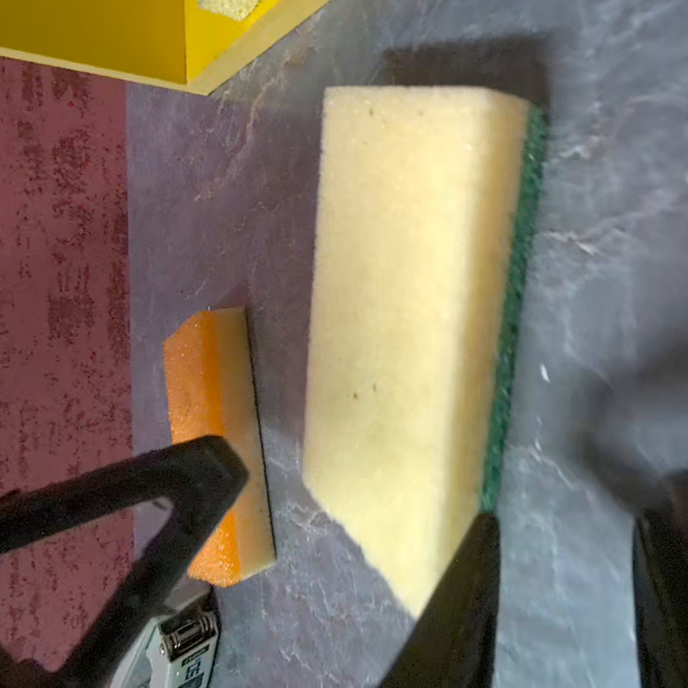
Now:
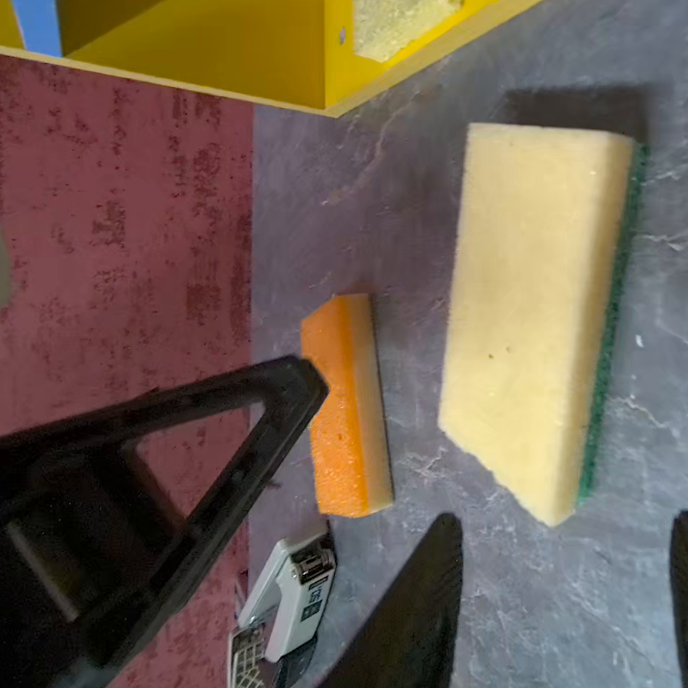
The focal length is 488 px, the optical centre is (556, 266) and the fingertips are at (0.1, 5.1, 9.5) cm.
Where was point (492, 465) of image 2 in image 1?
[361, 539]
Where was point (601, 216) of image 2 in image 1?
[482, 207]
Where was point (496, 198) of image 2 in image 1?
[357, 185]
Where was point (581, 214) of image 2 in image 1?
[455, 204]
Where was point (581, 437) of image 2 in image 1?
[470, 504]
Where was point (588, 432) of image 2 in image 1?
[481, 494]
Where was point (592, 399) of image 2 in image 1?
[485, 450]
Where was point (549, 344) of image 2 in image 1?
[420, 383]
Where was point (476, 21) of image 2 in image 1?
out of view
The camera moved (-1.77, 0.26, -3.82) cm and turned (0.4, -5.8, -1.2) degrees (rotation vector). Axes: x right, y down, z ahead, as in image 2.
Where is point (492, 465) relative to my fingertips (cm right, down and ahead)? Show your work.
Same point in image 1: (361, 539)
Lens distortion: small
Corrected for the turn = (361, 539) rotated by (-0.4, 5.8, 1.2) degrees = (410, 530)
Parallax in x = 410 - 492 = -82 px
Pixels from centre = 410 - 556 = -146 px
Depth = (focal length × move right - pixels from centre × move ahead) / parallax = (488 × (-1.77) - (-146) × (-3.82)) / (-82) = (-863.76 - 557.72) / (-82) = -1421.48 / (-82) = 17.3 cm
Right of the camera ≈ -2.3 cm
Down from the camera ≈ 6.6 cm
From the fingertips = (right, down, depth) - fingertips = (-2.3, 6.6, 17.3) - (0.1, 5.1, 9.5) = (-2.4, 1.5, 7.8) cm
Between the fingers? no
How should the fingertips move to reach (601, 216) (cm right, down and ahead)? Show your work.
Same point in image 1: (482, 207)
Lens distortion: small
Corrected for the turn = (482, 207) rotated by (-0.4, 5.8, 1.2) degrees = (533, 210)
Parallax in x = 533 - 601 = -68 px
Pixels from centre = 533 - 556 = -23 px
Depth = (focal length × move right - pixels from centre × move ahead) / parallax = (488 × (-1.77) - (-23) × (-3.82)) / (-68) = (-863.76 - 87.86) / (-68) = -951.62 / (-68) = 14.0 cm
Right of the camera = (x - centre x) × depth / focal length = (601 - 556) × 14.0 / 488 = 1.3 cm
Down from the camera = (y - centre y) × depth / focal length = (216 - 266) × 14.0 / 488 = -1.4 cm
From the fingertips = (right, down, depth) - fingertips = (1.3, -1.4, 14.0) - (0.1, 5.1, 9.5) = (1.2, -6.5, 4.5) cm
Between the fingers? no
